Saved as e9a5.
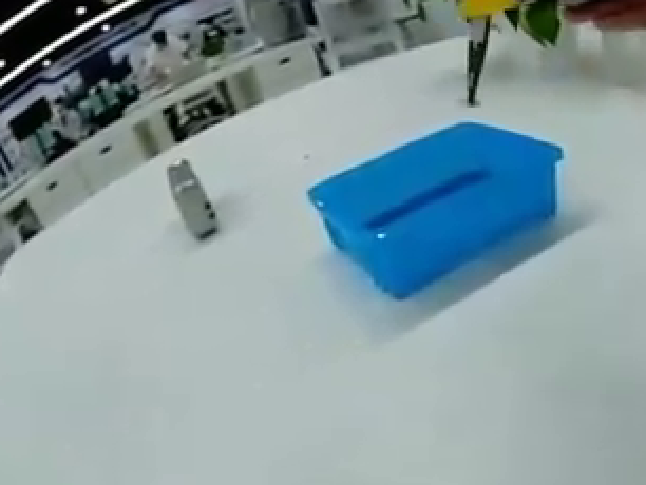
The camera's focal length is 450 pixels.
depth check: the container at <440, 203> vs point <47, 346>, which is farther Point <47, 346>.
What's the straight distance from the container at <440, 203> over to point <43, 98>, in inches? Approximately 224.7 in.
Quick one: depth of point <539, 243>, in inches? Approximately 11.4 in.
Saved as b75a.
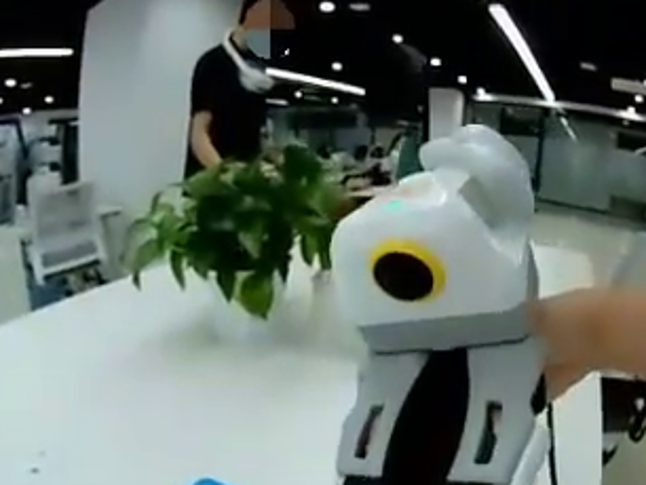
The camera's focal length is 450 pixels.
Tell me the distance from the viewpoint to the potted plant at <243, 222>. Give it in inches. Approximately 25.7 in.
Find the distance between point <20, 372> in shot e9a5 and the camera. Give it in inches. Approximately 16.5 in.
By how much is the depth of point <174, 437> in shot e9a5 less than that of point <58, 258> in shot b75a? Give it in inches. 83.7 in.
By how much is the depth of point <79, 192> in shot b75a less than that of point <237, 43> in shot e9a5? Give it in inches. 101.7 in.
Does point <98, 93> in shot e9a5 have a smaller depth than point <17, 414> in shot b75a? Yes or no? No.
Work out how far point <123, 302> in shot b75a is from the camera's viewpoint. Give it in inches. Approximately 37.7 in.
